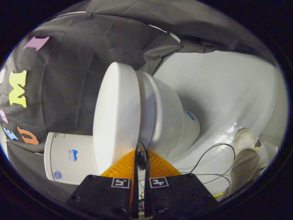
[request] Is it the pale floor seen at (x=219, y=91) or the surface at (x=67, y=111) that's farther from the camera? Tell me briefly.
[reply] Probably the surface at (x=67, y=111).
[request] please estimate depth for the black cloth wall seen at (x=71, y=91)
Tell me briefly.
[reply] Looks like 67.8 cm.
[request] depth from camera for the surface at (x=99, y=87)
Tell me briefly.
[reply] Somewhere near 82.6 cm.
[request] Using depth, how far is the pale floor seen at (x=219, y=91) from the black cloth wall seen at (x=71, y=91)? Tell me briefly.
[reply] Around 105.2 cm, point to point.
